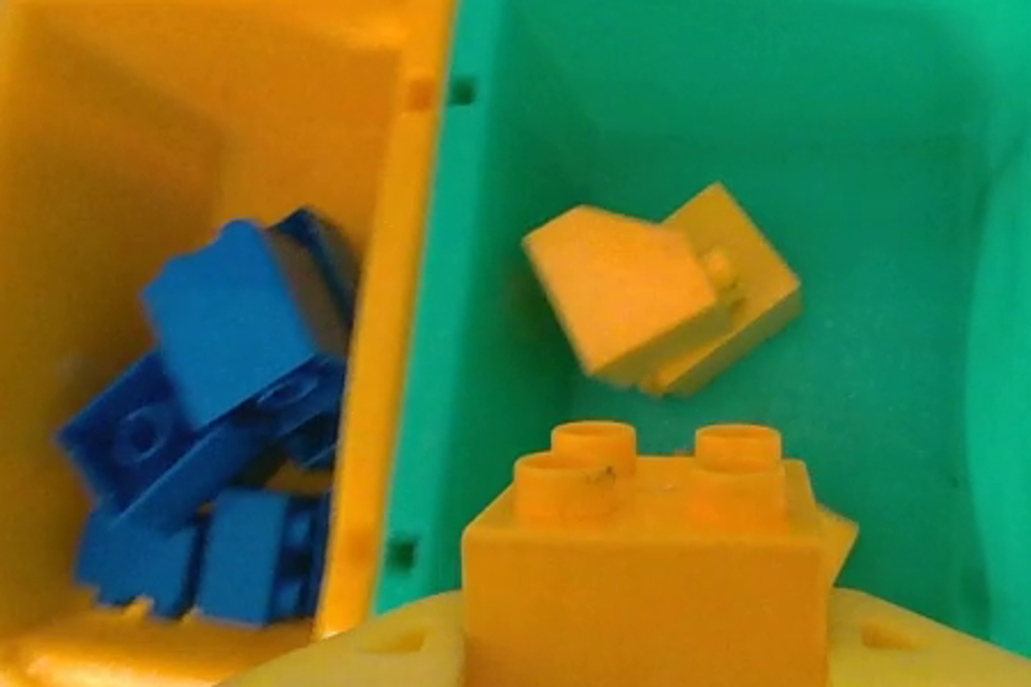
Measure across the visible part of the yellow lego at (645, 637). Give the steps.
True span: about 2.9 cm
Edge pixels: (469, 637), (823, 637)
Span in the image = 823 - 469 = 354 px
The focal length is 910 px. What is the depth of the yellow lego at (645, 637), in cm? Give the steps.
Depth = focal length * true span / span in the image = 910 * 2.9 / 354 = 7.5 cm
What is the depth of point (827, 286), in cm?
23.1
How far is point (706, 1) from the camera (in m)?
0.181
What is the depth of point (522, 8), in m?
0.188
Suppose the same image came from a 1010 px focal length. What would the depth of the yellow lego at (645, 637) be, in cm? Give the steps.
Depth = focal length * true span / span in the image = 1010 * 2.9 / 354 = 8.3 cm
